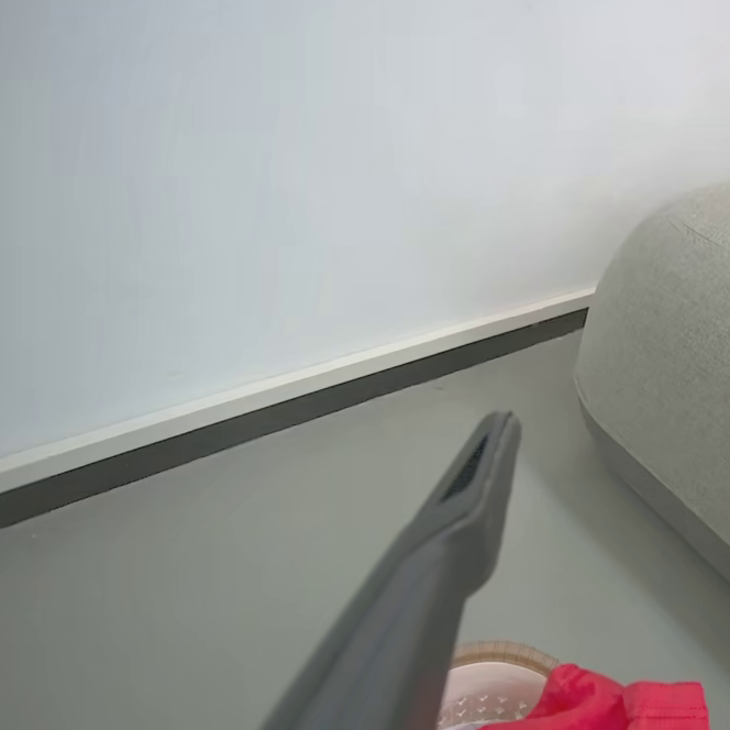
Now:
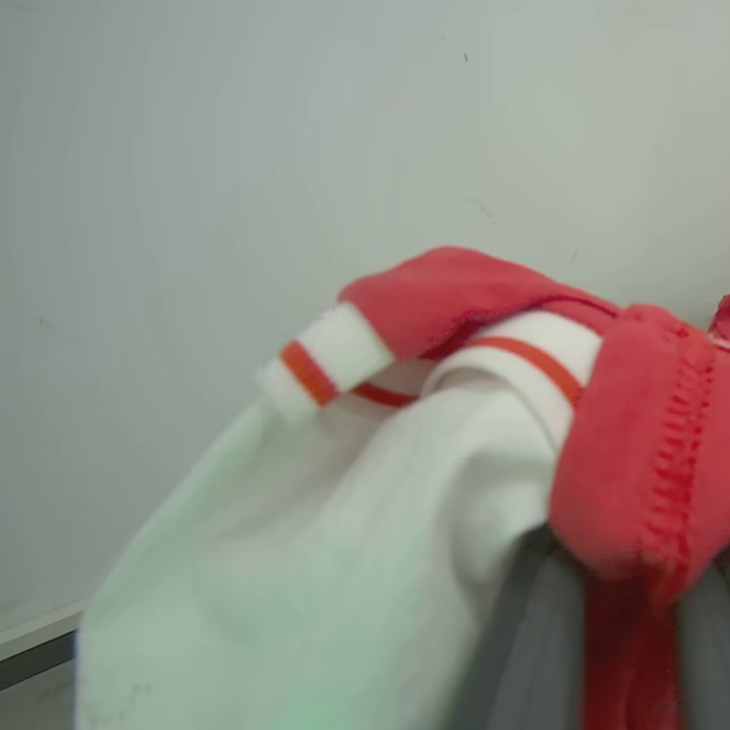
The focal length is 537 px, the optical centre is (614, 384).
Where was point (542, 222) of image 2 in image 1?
[588, 27]
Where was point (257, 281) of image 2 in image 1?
[184, 16]
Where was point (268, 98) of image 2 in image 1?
out of view
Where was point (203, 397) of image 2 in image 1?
[98, 191]
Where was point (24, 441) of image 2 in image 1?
out of view
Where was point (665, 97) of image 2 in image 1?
out of view
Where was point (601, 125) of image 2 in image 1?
out of view
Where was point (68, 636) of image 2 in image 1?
out of view
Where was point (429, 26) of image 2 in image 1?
out of view
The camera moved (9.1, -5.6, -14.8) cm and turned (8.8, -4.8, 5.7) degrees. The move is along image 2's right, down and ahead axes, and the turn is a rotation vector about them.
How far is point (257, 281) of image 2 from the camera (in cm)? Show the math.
In image 1: (184, 16)
Lens distortion: too large to triangulate
Depth by eye ≈ 54.2 cm
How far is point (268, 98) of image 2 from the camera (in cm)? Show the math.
In image 1: out of view, so can't triangulate
Depth by eye ≈ 48.2 cm
